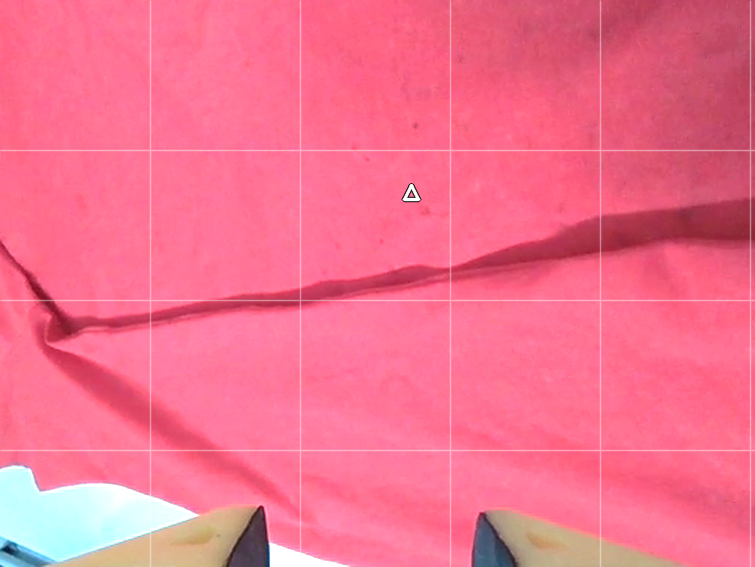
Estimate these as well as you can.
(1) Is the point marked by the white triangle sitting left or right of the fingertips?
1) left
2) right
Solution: 2
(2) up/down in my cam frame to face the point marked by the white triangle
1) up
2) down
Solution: 1
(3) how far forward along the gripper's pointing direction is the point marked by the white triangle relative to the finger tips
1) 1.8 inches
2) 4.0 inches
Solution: 2
